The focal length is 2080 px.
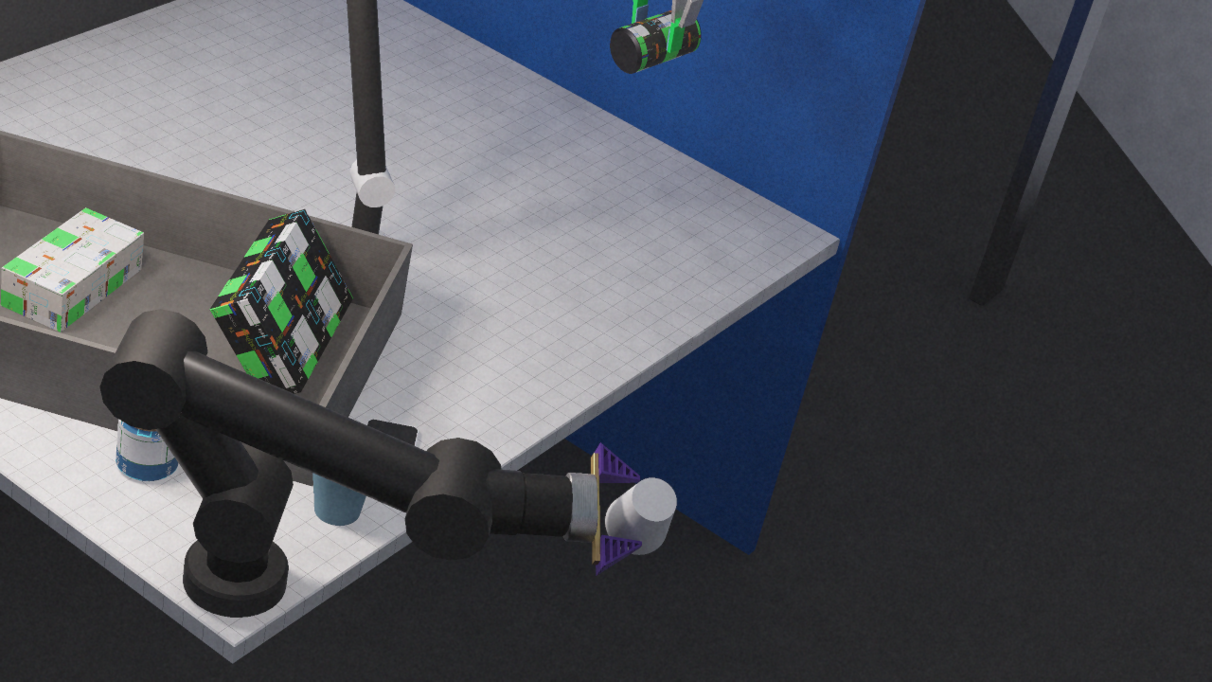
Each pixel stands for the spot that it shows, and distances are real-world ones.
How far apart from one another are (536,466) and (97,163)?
3.842 feet

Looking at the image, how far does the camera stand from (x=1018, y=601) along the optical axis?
3711 mm

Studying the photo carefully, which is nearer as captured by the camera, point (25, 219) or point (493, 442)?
point (493, 442)

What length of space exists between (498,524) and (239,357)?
1.904ft

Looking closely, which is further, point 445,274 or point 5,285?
point 445,274

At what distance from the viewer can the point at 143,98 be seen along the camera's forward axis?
127.32 inches

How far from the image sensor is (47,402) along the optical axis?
258.6cm

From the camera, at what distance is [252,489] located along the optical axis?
2.299 metres

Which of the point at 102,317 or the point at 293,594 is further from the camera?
the point at 102,317

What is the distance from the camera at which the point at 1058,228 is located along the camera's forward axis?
4.821 m

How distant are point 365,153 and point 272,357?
37.5 centimetres

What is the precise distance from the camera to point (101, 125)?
3.148 m

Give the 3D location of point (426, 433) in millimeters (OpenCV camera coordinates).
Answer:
(-234, 120, 2703)

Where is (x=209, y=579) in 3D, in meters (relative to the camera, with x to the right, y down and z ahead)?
(-0.451, 0.271, 2.362)

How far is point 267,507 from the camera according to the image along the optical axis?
229.9cm

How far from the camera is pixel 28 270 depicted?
8.899 ft

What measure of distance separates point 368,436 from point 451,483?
10.7 centimetres
